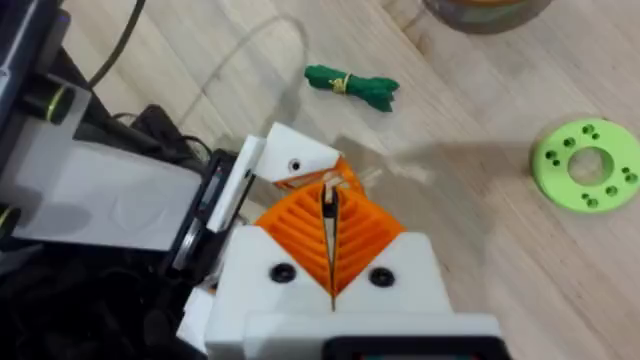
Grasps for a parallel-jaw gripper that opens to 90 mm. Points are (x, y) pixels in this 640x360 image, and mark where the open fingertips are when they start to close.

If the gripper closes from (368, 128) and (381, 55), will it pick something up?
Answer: Yes

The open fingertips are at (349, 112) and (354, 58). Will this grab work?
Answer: Yes

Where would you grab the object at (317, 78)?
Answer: [[346, 105], [356, 66]]

